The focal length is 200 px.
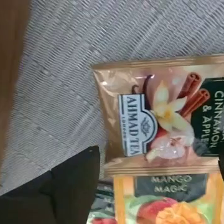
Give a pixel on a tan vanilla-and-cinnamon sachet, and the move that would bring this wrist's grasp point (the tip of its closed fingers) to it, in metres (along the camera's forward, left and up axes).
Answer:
[178, 106], offset (-0.021, -0.004, 0.023)

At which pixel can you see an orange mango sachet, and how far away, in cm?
(164, 198), 10.5 cm

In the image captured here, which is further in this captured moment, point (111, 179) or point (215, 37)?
point (111, 179)

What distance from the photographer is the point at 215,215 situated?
10.9 cm

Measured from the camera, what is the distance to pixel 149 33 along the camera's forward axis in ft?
0.294

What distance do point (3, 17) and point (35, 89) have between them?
3.6 cm

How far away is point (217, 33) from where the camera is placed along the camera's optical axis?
8.4 centimetres

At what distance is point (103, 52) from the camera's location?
3.83 inches

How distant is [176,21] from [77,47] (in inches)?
1.86

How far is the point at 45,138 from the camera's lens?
0.124 m

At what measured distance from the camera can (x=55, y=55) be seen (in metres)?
0.102

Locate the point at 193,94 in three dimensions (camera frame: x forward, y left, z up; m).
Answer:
(0.084, -0.035, 0.008)

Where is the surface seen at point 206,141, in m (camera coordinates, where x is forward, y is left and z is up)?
(0.090, -0.045, -0.014)

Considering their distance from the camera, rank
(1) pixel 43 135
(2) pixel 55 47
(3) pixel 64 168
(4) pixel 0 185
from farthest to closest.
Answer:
(4) pixel 0 185
(1) pixel 43 135
(2) pixel 55 47
(3) pixel 64 168

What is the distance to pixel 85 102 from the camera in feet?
0.360

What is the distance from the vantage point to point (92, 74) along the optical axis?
0.101 metres

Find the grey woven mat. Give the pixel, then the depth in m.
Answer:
[124, 31], 0.092 m

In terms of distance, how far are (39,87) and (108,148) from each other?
0.159ft

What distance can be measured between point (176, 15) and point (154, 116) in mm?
45
